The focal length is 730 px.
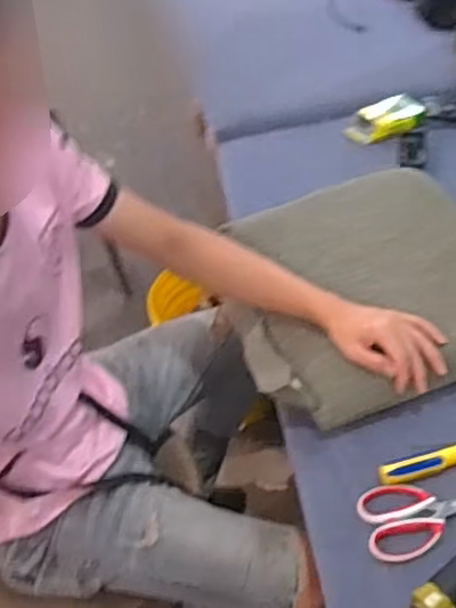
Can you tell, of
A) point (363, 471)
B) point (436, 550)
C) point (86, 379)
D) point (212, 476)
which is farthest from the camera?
point (212, 476)

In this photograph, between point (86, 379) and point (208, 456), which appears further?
point (208, 456)

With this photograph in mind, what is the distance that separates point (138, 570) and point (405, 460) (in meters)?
0.395

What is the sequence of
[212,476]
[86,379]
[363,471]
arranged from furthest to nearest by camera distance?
[212,476] > [86,379] > [363,471]

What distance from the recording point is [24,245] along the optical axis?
0.948 metres

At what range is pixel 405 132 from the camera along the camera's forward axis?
1.499 metres

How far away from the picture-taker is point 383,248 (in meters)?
1.186

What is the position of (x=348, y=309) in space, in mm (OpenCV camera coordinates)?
(168, 10, 1005)

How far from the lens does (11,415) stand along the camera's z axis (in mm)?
952

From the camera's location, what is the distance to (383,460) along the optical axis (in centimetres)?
94.5

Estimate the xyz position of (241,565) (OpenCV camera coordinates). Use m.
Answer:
(0.018, 0.346, 0.945)

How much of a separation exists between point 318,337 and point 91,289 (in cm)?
156.3

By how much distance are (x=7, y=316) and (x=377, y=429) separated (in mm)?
497

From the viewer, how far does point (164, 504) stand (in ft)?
3.286

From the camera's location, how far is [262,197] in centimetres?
150.1

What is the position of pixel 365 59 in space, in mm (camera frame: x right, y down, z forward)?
(338, -585, 1812)

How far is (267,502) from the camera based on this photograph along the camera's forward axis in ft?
5.588

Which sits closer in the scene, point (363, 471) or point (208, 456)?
point (363, 471)

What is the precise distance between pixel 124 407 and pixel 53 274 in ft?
0.903

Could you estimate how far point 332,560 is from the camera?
86.8 cm

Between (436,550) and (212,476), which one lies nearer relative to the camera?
(436,550)

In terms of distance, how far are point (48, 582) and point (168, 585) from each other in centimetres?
19.3

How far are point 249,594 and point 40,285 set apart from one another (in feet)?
1.601
